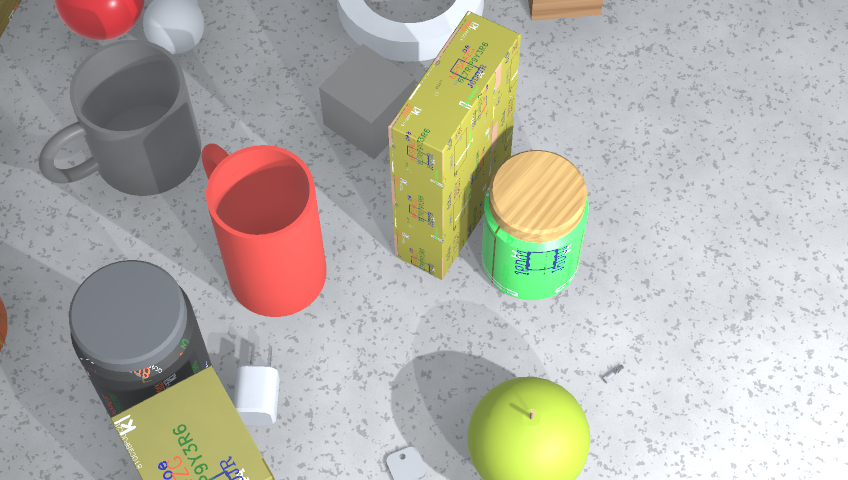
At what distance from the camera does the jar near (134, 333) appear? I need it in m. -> 0.84
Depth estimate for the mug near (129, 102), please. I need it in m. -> 1.05
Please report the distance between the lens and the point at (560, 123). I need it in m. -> 1.05
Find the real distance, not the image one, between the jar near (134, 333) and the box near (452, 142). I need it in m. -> 0.21
